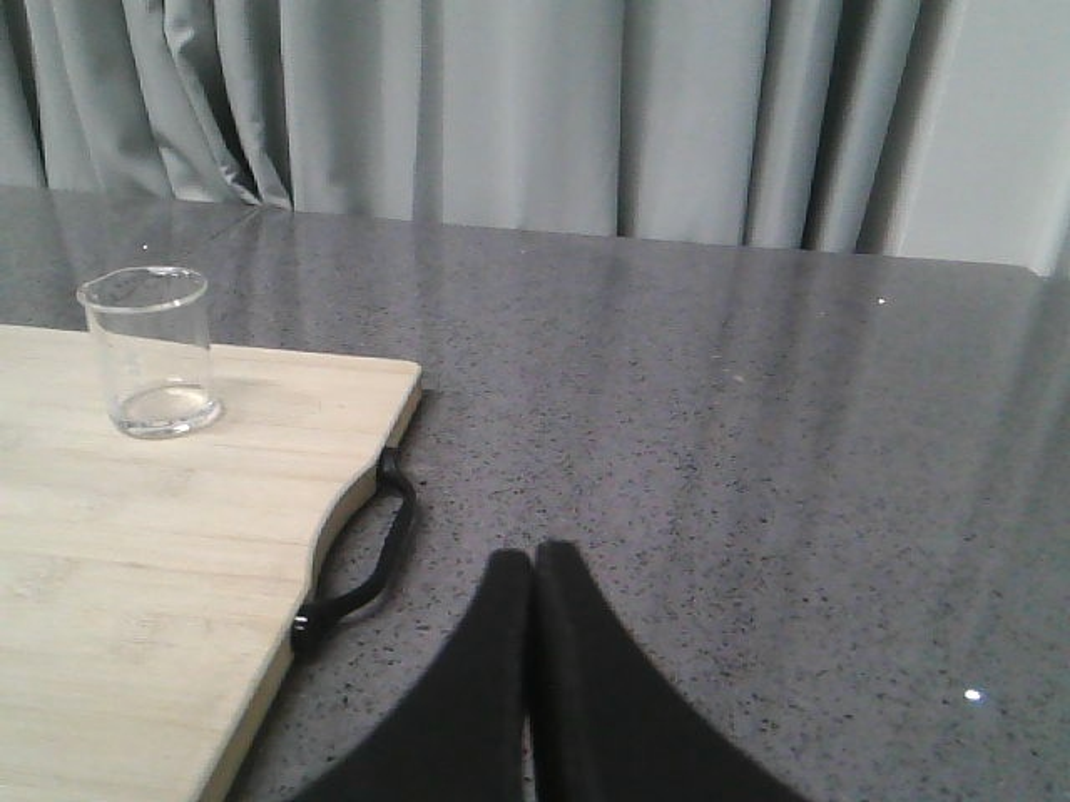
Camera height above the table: 196 millimeters
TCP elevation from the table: 116 millimeters
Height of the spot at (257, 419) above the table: 16 millimeters
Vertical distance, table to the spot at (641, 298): 0 millimeters
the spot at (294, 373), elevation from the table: 16 millimeters
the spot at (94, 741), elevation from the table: 18 millimeters
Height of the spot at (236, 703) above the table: 18 millimeters
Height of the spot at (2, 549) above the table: 16 millimeters
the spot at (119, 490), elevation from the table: 16 millimeters
